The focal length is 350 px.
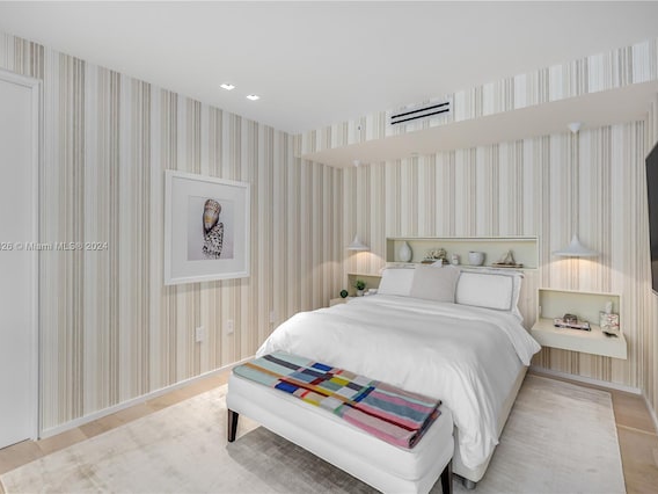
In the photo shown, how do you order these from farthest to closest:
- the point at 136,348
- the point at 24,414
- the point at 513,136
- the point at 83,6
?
the point at 513,136
the point at 136,348
the point at 24,414
the point at 83,6

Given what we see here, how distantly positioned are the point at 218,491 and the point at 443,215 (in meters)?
3.38

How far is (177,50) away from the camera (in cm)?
238

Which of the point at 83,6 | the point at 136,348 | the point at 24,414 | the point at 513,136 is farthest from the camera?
the point at 513,136

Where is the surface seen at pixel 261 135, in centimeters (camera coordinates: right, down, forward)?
(-74, -122, 380)

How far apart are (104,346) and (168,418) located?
28.6 inches

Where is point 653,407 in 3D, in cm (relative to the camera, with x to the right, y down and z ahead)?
(240, 119, 258)

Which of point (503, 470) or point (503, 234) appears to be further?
point (503, 234)

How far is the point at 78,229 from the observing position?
2510mm

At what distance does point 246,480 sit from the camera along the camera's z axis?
1.93 m

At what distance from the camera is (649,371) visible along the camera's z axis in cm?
276

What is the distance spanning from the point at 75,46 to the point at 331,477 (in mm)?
3165

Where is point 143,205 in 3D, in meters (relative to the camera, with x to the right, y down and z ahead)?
(-1.52, -0.34, 2.87)

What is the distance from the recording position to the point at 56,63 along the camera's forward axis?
2.41 metres

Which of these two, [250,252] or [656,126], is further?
[250,252]

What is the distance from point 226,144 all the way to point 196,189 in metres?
0.58

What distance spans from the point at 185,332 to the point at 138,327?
43 cm

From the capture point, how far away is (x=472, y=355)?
206cm

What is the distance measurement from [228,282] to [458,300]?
2.30m

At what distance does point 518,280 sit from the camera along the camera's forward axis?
11.1 ft

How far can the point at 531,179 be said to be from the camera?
352cm

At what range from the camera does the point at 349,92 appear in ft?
9.85
